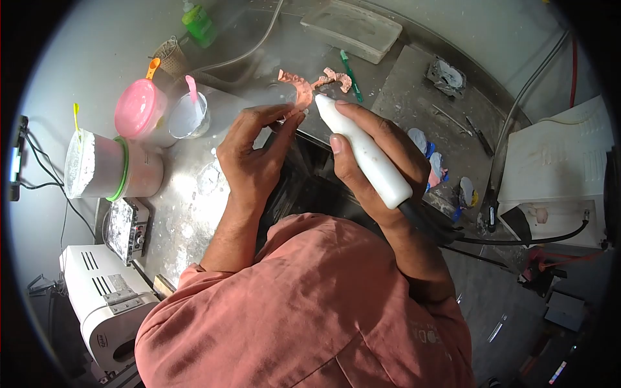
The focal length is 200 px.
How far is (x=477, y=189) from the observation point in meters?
0.428

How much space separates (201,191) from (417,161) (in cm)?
51.1

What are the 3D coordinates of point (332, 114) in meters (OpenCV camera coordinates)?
(0.015, -0.074, 0.170)

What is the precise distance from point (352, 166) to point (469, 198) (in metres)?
0.434

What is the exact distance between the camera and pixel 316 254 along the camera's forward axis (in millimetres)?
248

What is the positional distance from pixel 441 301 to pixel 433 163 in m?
0.308

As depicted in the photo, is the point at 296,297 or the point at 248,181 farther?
the point at 248,181

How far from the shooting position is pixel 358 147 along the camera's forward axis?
6.06 inches

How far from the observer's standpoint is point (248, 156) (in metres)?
0.195

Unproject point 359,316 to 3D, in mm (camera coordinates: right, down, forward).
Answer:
(43, 118, 168)

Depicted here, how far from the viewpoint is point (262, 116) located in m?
0.184

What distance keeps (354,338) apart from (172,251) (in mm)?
570

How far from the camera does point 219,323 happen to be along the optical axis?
0.453 feet

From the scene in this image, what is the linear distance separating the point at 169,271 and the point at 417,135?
79.4 cm

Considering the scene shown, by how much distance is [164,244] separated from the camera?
1.548 ft

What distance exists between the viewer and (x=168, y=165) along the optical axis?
480 mm

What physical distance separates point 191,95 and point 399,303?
59.9cm

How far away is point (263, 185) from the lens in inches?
8.86

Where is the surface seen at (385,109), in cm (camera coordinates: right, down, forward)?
(17.4, -22.0, 44.5)
